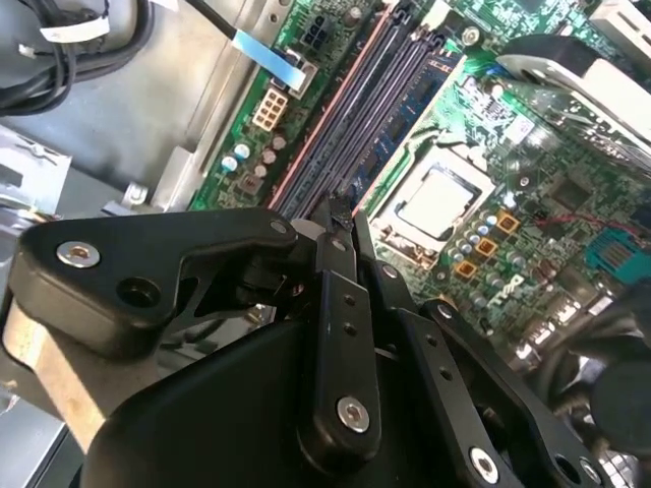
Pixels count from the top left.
Say the depth of the surface at (86, 129). No need to be exact. Say it as you would aloud.
Nine inches
How far back from the lens is the surface at (620, 410)? No need to be exact. Say it as you would aloud.
Seven inches
Say the depth of the surface at (112, 23). No need to be exact. Say it as you would aloud.
Eight inches
Can you see whether the surface at (149, 247) or the surface at (319, 161) is farther from the camera?
The surface at (319, 161)
